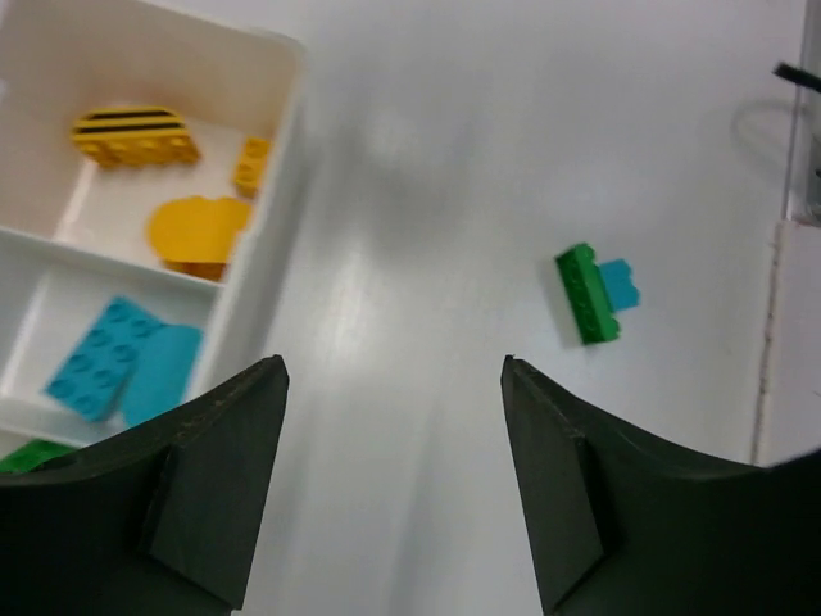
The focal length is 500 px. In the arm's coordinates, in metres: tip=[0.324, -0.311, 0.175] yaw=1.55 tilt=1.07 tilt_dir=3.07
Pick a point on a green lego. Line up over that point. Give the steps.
Green lego: at (583, 281)
Where the gripper would land: (381, 390)
Gap right in the picture: about 0.125 m
Gap up in the picture: about 0.066 m
Picture right, in the arm's axes = (cos(yaw), sin(yaw)) = (cos(1.55), sin(1.55)) = (0.021, 1.000)
Picture up, in the arm's axes = (-sin(yaw), cos(yaw)) = (-1.000, 0.021)
Move = gap right * picture right + gap up * picture up = 0.125 * (0.021, 1.000) + 0.066 * (-1.000, 0.021) = (-0.063, 0.126) m
New position = tip + move = (0.324, -0.311) + (-0.063, 0.126) = (0.261, -0.185) m
Length of the move = sqrt((-0.063)^2 + 0.126^2) = 0.141 m
Lined up before moving (within 0.02 m)? 0.141 >= 0.02, so no
